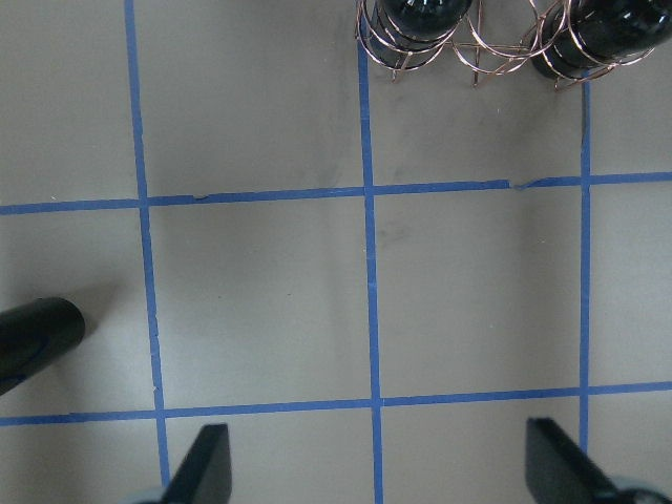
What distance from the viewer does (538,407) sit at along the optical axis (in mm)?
553

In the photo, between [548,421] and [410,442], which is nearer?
[548,421]

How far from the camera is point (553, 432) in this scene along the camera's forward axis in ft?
0.437

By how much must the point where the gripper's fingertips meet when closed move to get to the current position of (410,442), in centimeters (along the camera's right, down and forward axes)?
(6.7, 16.2, 39.5)

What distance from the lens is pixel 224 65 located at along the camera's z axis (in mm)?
510

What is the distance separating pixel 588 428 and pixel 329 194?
40.0 centimetres

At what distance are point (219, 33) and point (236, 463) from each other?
1.554ft

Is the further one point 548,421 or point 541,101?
point 541,101

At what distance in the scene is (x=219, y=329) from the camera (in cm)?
53.8

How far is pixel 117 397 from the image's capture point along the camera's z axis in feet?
1.785

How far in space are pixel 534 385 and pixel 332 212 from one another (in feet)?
0.991

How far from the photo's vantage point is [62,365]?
54.0cm

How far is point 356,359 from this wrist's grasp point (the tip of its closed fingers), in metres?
0.390

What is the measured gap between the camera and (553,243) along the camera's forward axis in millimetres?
535

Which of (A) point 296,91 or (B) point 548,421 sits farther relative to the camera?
(A) point 296,91

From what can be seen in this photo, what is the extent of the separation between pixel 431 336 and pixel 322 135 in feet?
0.823

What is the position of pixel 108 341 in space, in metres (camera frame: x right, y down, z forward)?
(-0.259, 0.103, 0.538)

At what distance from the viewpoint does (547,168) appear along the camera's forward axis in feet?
1.726

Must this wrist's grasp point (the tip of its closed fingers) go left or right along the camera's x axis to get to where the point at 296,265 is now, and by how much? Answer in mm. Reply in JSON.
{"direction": "left", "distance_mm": 61}

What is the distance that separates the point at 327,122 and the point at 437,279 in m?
0.209

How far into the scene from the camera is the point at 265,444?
552mm

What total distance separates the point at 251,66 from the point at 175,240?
20.3 centimetres

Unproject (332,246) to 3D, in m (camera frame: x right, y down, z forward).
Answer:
(-0.011, -0.003, 0.531)

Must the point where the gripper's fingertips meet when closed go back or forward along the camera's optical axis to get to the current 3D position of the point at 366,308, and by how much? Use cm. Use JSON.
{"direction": "forward", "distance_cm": 37.9}

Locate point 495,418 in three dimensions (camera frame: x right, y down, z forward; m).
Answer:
(0.174, 0.194, 0.554)
